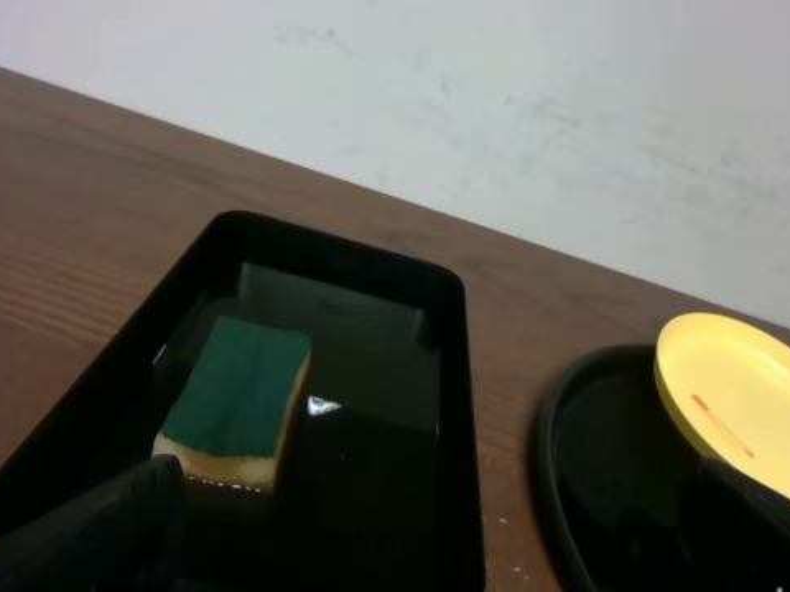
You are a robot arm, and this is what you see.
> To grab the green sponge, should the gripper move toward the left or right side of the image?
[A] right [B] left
[B]
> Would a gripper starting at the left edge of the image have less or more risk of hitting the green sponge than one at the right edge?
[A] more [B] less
[A]
